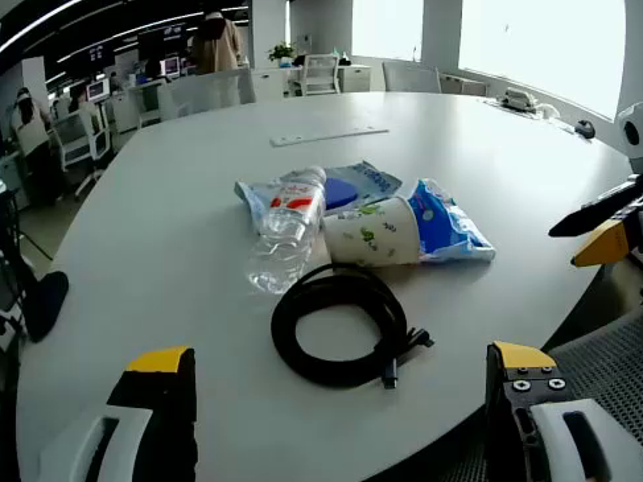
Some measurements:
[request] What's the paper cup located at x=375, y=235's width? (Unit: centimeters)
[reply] 5.6
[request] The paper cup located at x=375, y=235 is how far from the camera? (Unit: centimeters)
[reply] 24.7
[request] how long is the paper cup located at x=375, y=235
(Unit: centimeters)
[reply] 8.2
